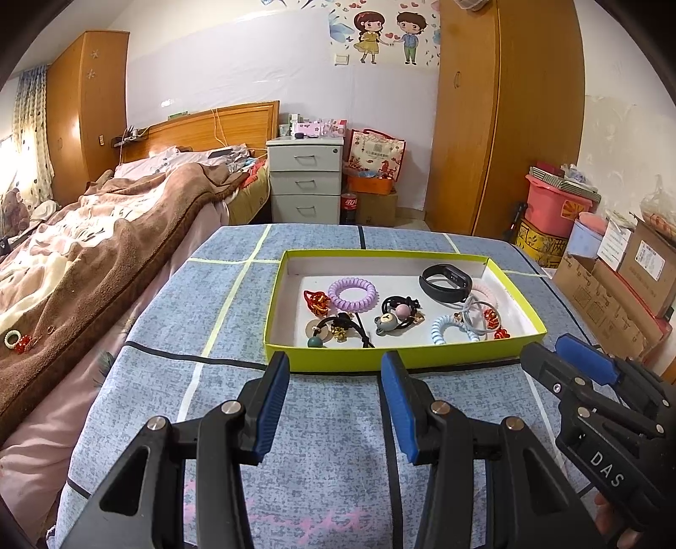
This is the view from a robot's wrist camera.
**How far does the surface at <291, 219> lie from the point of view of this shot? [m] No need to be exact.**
1.41 m

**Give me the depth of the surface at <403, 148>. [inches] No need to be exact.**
55 in

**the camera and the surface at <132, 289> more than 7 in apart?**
yep

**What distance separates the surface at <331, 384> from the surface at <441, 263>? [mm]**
215 mm

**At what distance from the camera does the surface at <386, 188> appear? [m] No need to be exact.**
1.52 m

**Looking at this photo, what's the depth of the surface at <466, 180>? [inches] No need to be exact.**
41 in

